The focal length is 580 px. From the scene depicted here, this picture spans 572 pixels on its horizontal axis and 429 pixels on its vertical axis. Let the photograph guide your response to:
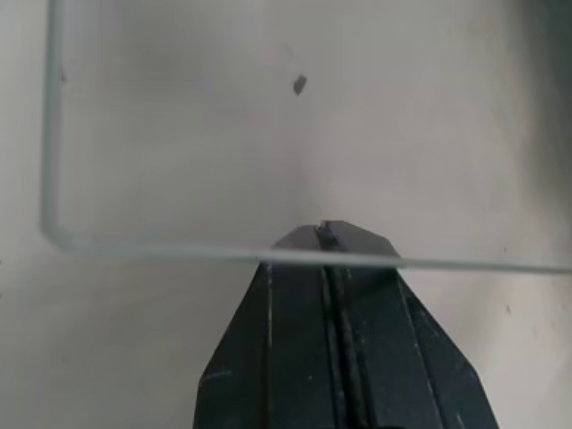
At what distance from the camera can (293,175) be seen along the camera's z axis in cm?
11.4

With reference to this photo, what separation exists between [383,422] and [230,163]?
61mm

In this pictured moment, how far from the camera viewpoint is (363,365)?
0.064 metres

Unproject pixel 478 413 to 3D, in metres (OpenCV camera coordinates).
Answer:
(0.020, 0.021, 0.062)

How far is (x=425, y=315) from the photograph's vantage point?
71mm

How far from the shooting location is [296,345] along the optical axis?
0.218ft

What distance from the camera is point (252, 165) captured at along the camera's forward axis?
0.361ft

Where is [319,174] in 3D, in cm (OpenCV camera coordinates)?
(0.7, -0.8, 11.7)

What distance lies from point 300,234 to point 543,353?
0.259ft

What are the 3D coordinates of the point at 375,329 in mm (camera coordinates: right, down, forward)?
(10, 13, 68)

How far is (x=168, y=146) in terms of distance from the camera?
10.3cm

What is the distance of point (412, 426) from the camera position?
0.059 meters

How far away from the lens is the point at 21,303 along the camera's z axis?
0.094 meters

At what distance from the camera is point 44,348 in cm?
9.3
